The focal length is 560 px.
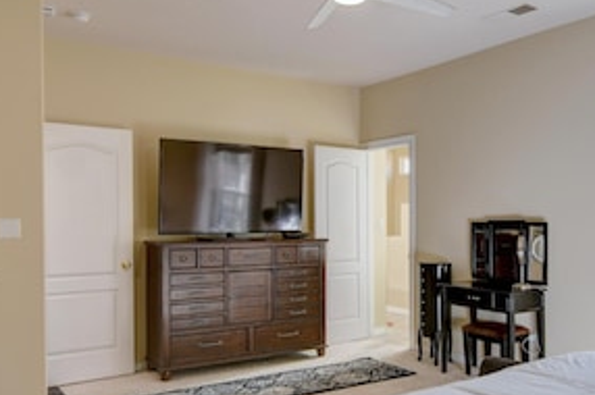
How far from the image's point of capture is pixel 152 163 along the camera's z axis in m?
5.38

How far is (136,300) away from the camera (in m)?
5.19

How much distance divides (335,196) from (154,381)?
264cm

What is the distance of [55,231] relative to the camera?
4.79m

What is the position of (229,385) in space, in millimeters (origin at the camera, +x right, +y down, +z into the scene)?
(-528, 1539, 4577)

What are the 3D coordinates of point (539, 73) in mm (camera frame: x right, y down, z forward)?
(1953, -984, 4402)

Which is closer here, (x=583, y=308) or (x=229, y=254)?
(x=583, y=308)

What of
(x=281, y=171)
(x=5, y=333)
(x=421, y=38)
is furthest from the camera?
(x=281, y=171)

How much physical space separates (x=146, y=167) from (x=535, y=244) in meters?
3.49

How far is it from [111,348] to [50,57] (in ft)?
8.16

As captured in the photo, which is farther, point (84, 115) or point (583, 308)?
point (84, 115)

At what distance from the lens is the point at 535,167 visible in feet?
14.4

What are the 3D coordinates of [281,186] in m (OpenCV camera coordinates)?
(-0.13, -0.10, 5.71)

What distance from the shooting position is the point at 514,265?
14.6 feet

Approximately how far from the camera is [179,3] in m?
4.02

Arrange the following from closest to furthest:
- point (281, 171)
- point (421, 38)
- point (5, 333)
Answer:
point (5, 333), point (421, 38), point (281, 171)

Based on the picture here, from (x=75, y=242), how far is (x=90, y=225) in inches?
7.0

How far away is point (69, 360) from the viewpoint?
4776mm

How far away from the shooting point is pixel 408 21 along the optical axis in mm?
4260

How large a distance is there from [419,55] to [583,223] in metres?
2.13

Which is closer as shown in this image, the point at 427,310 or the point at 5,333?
the point at 5,333

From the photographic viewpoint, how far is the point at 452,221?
5.20 meters

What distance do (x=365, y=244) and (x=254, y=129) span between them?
1.78 meters
